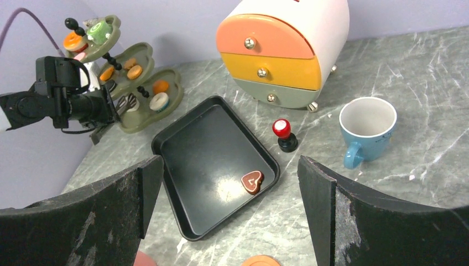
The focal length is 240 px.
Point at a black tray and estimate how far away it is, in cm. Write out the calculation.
Position in the image: (210, 149)
Opposite edges: (167, 194), (251, 133)
Size in pixels = sqrt((251 - 167)**2 + (194 - 133)**2) = 104 px
True size ~ 24.0 cm
Distance = focal length * true size / size in pixels = 240 * 24.0 / 104 = 55.4 cm
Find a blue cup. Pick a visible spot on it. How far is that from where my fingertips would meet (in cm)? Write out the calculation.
Where the fingertips would meet: pixel (229, 162), depth ~ 14.9 cm
Blue cup: pixel (368, 113), depth ~ 42.0 cm
Forward = object depth - fingertip depth = 42.0 - 14.9 = 27.1 cm
Right of the fingertips ~ 23.5 cm
Down from the fingertips ~ -5.0 cm
Straight-line distance = sqrt(forward**2 + right**2 + down**2) = sqrt(27.1**2 + 23.5**2 + (-5.0)**2) = 36.2 cm
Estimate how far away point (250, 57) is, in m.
0.480
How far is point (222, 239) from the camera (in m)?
0.465
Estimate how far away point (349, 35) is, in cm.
63.5
